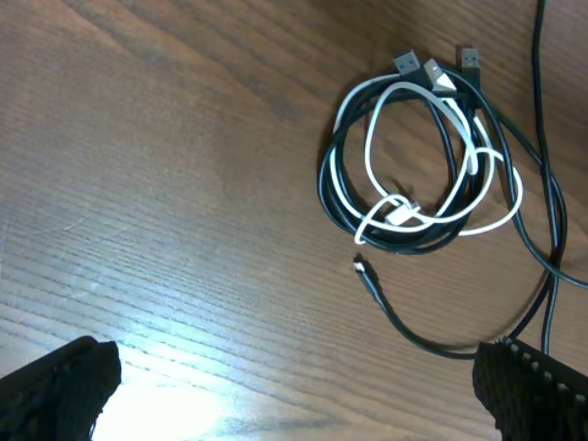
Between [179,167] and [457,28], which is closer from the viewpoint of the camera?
[179,167]

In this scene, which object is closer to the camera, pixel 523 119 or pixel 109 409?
pixel 109 409

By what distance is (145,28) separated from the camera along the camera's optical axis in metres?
0.224

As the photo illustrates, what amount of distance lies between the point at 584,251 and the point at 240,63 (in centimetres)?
29.4

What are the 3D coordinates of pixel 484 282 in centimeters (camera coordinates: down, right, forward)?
(4.5, 14.0, 29.0)

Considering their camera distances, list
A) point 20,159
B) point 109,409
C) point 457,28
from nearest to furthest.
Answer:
point 20,159
point 109,409
point 457,28

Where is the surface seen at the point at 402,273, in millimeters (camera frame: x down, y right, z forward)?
(37, 75, 275)

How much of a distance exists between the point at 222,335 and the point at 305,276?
0.065m

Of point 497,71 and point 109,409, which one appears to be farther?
point 497,71

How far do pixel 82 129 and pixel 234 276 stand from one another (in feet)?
0.398

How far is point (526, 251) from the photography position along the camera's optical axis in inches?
11.61

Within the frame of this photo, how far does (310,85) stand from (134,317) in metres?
0.178

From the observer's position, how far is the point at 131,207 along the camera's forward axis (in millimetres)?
233

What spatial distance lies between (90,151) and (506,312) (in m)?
0.305

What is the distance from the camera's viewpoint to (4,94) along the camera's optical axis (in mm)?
213

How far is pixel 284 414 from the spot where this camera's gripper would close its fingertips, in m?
0.198

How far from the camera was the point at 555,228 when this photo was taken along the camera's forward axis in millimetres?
296

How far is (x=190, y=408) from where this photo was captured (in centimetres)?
25.3

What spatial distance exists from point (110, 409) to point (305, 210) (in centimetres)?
17.2

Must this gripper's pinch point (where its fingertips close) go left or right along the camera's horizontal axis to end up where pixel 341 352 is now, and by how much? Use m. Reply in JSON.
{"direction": "right", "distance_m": 0.032}

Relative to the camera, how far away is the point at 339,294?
0.875 feet

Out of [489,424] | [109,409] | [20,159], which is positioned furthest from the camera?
[489,424]

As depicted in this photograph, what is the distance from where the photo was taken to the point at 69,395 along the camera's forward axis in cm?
8.3

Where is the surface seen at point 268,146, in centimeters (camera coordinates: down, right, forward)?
(-4.6, -1.5, 24.6)

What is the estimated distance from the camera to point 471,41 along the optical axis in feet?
0.877

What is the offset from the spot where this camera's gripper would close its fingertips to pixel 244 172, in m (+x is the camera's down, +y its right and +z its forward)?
(-0.063, -0.031, 0.149)

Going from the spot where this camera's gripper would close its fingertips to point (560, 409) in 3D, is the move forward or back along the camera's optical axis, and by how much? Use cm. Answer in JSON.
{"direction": "back", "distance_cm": 2.4}
